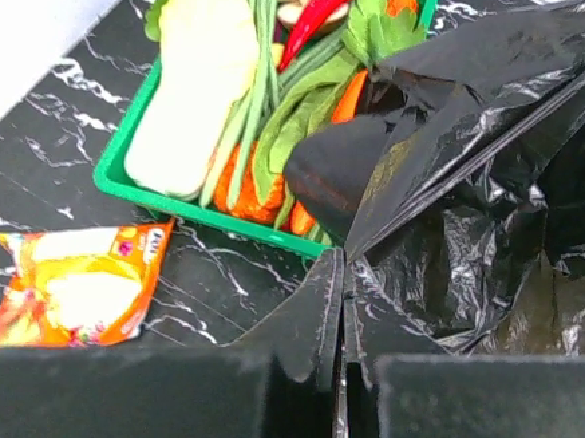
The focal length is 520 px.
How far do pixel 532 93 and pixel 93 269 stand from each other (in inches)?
15.93

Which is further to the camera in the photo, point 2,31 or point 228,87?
point 2,31

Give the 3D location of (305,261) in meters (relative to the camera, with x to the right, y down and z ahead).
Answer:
(0.014, 0.040, 0.498)

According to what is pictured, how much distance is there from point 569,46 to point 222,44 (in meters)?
0.371

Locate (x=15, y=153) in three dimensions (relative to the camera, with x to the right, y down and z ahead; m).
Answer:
(-0.282, -0.068, 0.561)

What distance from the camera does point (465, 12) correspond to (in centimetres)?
60.3

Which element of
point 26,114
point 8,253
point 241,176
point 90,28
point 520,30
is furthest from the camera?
point 90,28

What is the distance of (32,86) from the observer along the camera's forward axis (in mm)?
590

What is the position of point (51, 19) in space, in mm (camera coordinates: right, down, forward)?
(-252, -211, 567)

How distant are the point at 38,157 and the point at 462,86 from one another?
508mm

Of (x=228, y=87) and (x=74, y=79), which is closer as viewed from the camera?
(x=228, y=87)

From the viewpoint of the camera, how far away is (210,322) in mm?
487

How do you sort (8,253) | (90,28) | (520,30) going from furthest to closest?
(90,28), (8,253), (520,30)

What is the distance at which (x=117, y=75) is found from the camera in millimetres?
591

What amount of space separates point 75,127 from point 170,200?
0.587ft

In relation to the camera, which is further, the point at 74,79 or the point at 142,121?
the point at 74,79

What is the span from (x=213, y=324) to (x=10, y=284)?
193mm

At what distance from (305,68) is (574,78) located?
15.86 inches

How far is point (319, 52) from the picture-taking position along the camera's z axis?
1.759 feet

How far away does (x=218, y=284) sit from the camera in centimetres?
50.0

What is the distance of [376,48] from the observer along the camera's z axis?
1.651 ft

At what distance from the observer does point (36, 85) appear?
0.591 m

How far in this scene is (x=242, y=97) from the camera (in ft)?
1.619
